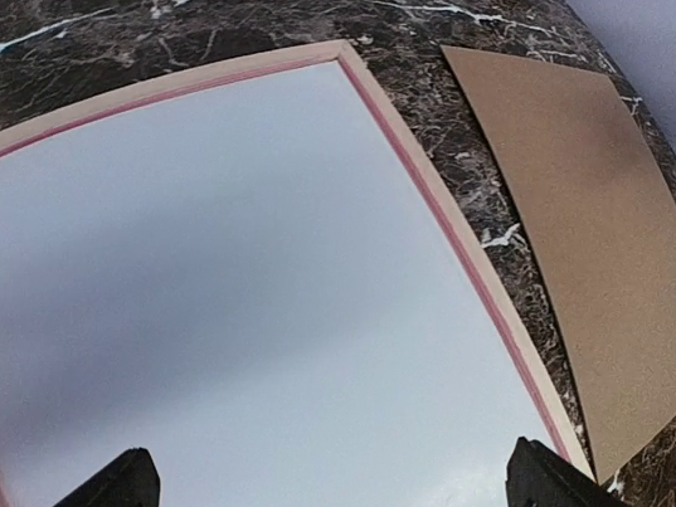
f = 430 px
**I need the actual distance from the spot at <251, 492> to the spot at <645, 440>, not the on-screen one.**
33.4 cm

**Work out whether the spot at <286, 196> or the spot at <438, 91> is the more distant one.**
The spot at <438, 91>

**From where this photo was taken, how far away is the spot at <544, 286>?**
30.9 cm

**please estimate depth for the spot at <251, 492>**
19.9 cm

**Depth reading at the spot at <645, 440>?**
29.2 cm

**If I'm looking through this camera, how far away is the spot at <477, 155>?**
33.3 cm

